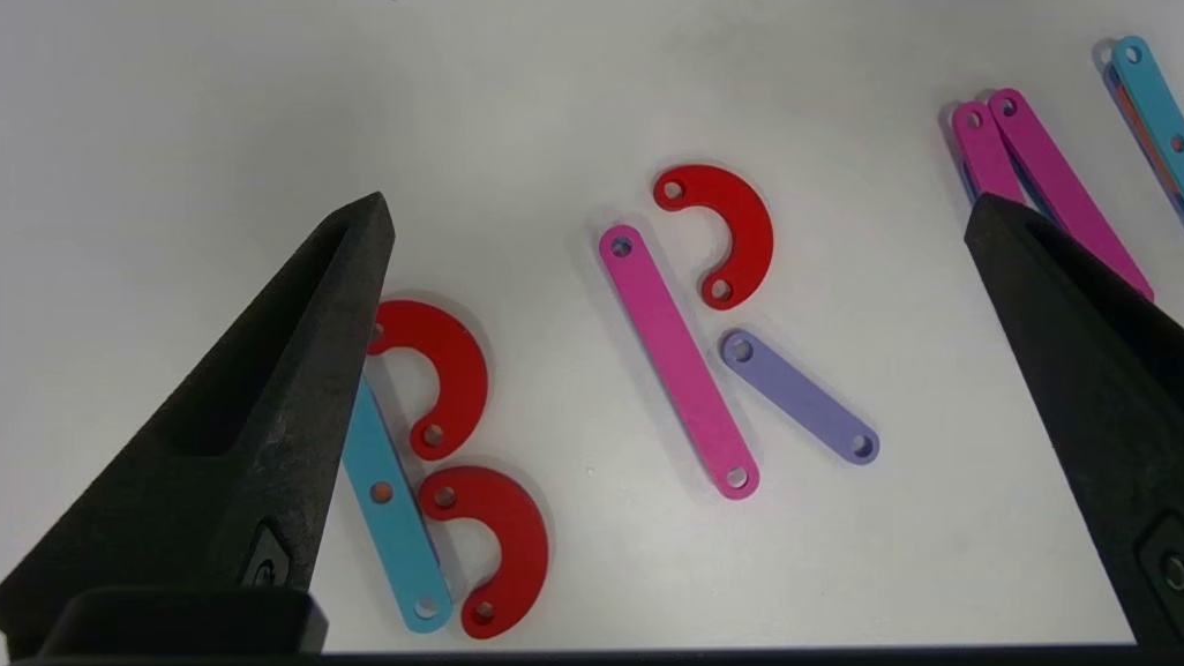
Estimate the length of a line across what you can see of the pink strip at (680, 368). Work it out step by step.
Actual span ~ 13.2 cm
Edges: (610, 228), (745, 496)
Span in the image = sqrt((745 - 610)**2 + (496 - 228)**2) = 300 px
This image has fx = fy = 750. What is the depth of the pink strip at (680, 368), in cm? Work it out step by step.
Distance = focal length * actual span / span in the image = 750 * 13.2 / 300 = 33.0 cm
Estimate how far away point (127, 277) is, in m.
0.316
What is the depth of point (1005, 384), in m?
0.358
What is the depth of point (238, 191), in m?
0.326
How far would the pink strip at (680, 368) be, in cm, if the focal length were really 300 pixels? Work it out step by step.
Distance = focal length * actual span / span in the image = 300 * 13.2 / 300 = 13.2 cm
